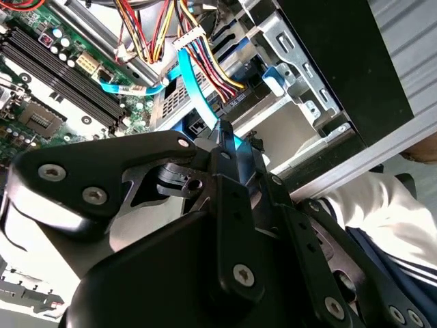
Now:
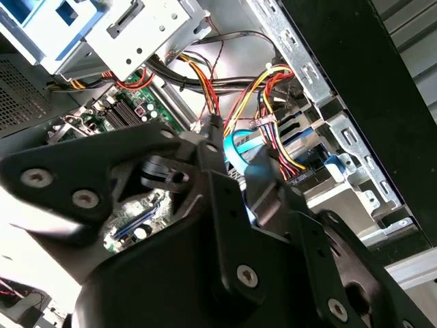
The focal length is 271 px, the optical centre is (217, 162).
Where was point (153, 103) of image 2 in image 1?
[60, 28]
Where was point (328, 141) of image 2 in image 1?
[266, 52]
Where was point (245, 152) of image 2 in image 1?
[178, 76]
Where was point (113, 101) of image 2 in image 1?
[4, 30]
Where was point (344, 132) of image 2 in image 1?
[279, 38]
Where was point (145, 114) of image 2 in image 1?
[53, 44]
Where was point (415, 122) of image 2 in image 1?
[353, 18]
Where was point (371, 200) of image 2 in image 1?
[312, 110]
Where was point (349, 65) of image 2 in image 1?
out of view
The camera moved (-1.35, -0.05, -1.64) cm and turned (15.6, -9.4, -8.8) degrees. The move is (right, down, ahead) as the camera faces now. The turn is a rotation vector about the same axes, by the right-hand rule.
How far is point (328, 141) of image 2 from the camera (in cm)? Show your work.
Same point in image 1: (266, 52)
Lens distortion: small
Without the rotation = (266, 52) rotated by (-15.6, 9.4, 8.8) degrees = (320, 140)
Disparity in x = 320 - 328 = -8 px, too small to triangulate
Estimated depth: about 20.1 cm
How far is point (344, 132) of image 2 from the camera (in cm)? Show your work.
Same point in image 1: (279, 38)
Lens distortion: small
Without the rotation = (279, 38) rotated by (-15.6, 9.4, 8.8) degrees = (334, 128)
Disparity in x = 334 - 344 = -10 px
Pixels from centre = 334 - 217 = 117 px
Depth = (focal length * move right - pixels from centre * move ahead) / disparity = (271 * (-1.35) - 117 * (-1.64)) / (-10) = (-365.85 - (-191.88)) / (-10) = -173.97 / (-10) = 17.4 cm
